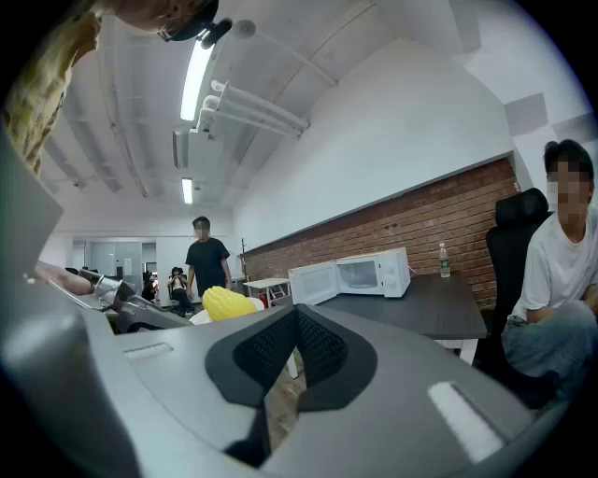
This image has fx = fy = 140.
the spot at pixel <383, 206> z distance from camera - 1149 millimetres
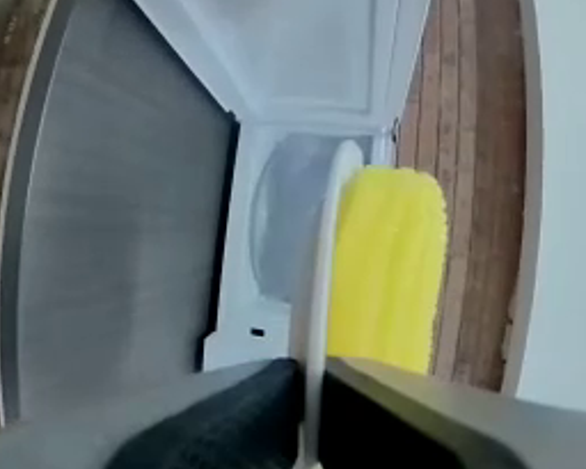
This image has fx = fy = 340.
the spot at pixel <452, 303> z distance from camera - 919 millimetres
